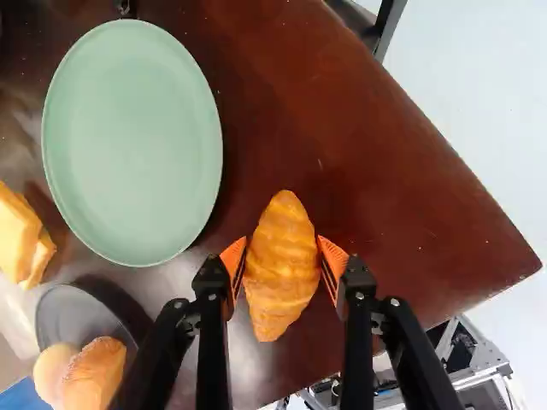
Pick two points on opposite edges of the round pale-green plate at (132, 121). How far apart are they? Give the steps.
Physical size ≈ 25.3 cm
Endpoints: (132, 20), (132, 266)
Size in pixels = 266 - 20 = 246 px
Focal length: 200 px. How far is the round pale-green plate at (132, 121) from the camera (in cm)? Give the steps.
Distance = focal length * physical size / size in pixels = 200 * 25.3 / 246 = 20.6 cm
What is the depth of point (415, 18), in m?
0.72
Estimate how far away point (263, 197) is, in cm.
20.0
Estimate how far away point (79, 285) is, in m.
0.29
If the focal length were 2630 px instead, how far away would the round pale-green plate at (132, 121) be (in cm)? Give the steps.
Distance = focal length * physical size / size in pixels = 2630 * 25.3 / 246 = 270.5 cm
